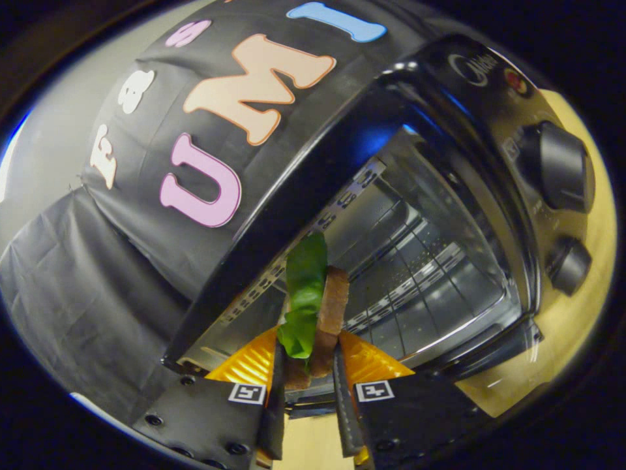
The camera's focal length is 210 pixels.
Query: From the camera's point of view, is the point at 224,166 or the point at 173,242 farther away? Answer in a sentence.
Result: It would be the point at 173,242.
Query: Compared with the point at 198,119, is the point at 149,159 farther from the camera?
Result: yes
Query: Say whether the point at 195,144 is located less than 30 in from the camera that shot this.
Result: yes
Query: Seen from the camera, which is farther off, the point at 216,156 or the point at 154,234? Answer in a sentence.
Result: It's the point at 154,234.
